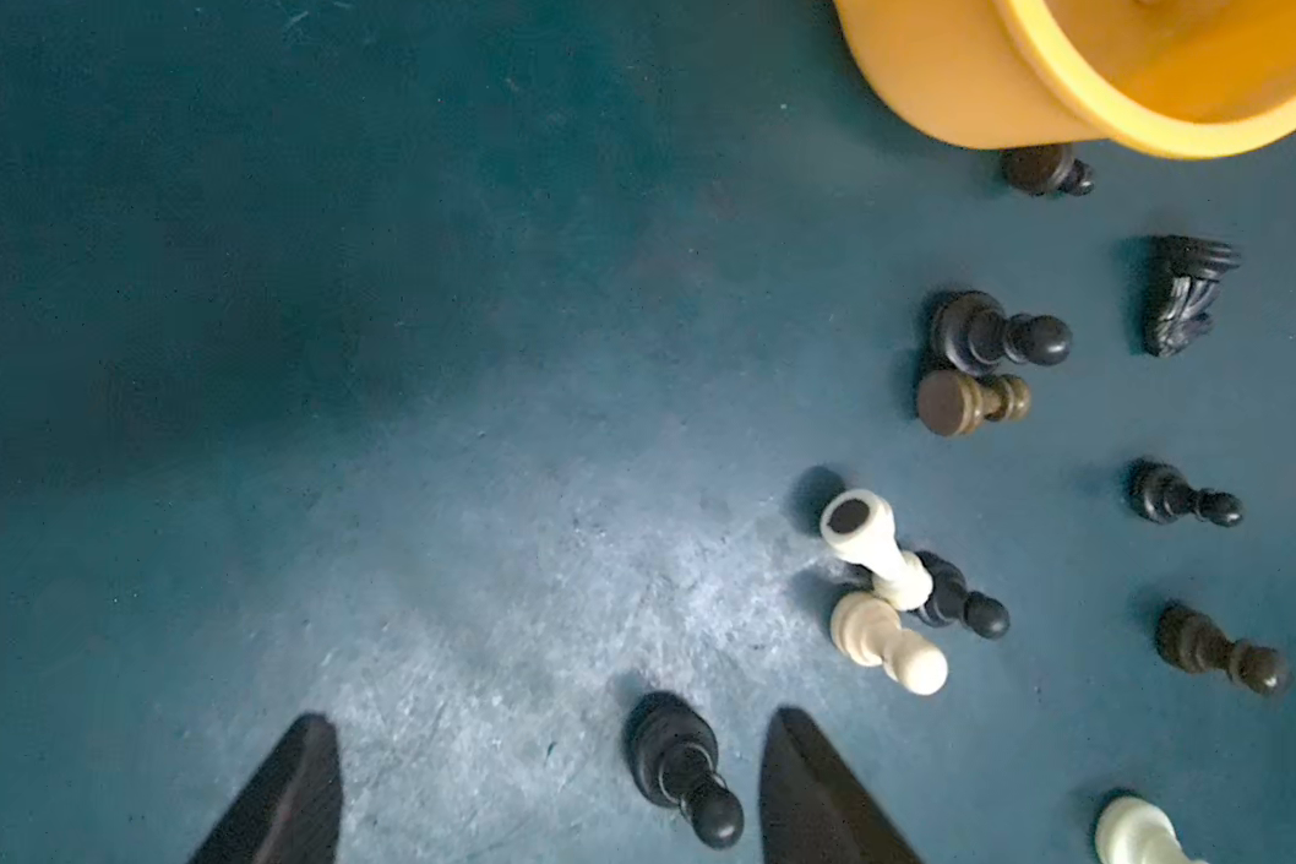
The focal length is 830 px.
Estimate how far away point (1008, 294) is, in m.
0.217
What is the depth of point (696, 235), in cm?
19.6
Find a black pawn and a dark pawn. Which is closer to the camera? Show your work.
Black pawn: at (1164, 496), depth ≈ 22.1 cm
Dark pawn: at (666, 742), depth ≈ 18.5 cm
Compare the depths: 18.5 < 22.1
Closer: dark pawn
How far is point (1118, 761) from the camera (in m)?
0.226
